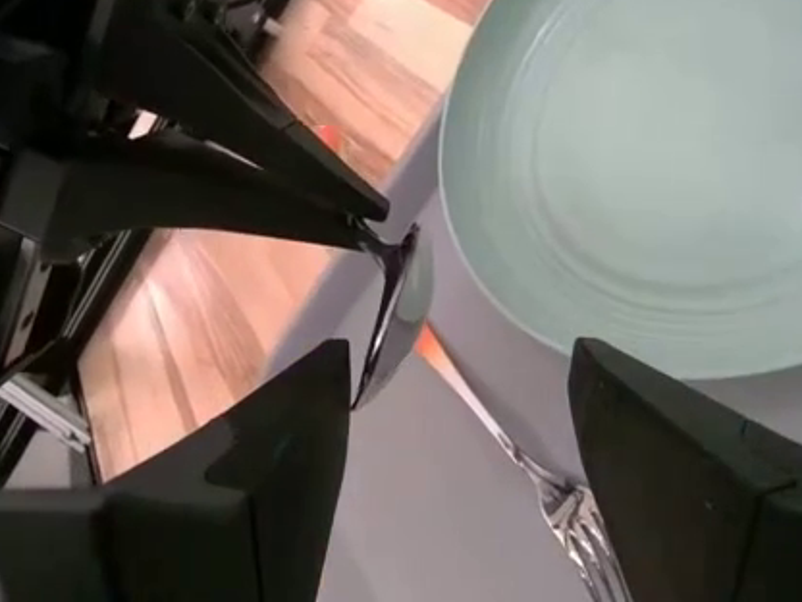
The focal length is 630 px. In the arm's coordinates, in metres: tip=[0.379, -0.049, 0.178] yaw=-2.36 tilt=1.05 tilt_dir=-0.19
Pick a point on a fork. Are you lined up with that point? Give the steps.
Fork: at (569, 504)
Spot straight below the gripper: (769, 460)
Gap right in the image: about -0.081 m
Gap up in the image: about -0.010 m
Image right, in the arm's axes = (cos(yaw), sin(yaw)) = (cos(-2.36), sin(-2.36)) = (-0.710, -0.704)
Image up, in the arm's axes = (-sin(yaw), cos(yaw)) = (0.704, -0.710)
Move = gap right * image right + gap up * image up = -0.081 * (-0.710, -0.704) + (-0.010) * (0.704, -0.710) = (0.050, 0.064) m
Goal = tip + move = (0.379, -0.049) + (0.050, 0.064) = (0.429, 0.015) m
Length of the move = sqrt(0.050^2 + 0.064^2) = 0.081 m
Lined up (within 0.02 m)? 0.081 >= 0.02, so no
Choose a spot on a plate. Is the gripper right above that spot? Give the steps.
Plate: at (727, 157)
Spot straight below the gripper: (769, 460)
Gap right in the image: about 0.014 m, ignoring height (the point only appears left of the landing spot because of the viewpoint)
Gap up in the image: about 0.119 m
Image right, in the arm's axes = (cos(yaw), sin(yaw)) = (cos(-2.36), sin(-2.36)) = (-0.710, -0.704)
Image up, in the arm's axes = (-sin(yaw), cos(yaw)) = (0.704, -0.710)
Move = gap right * image right + gap up * image up = 0.014 * (-0.710, -0.704) + 0.119 * (0.704, -0.710) = (0.074, -0.094) m
Goal = tip + move = (0.379, -0.049) + (0.074, -0.094) = (0.453, -0.143) m
Length of the move = sqrt(0.074^2 + (-0.094)^2) = 0.120 m
Lined up (within 0.02 m)? 0.120 >= 0.02, so no
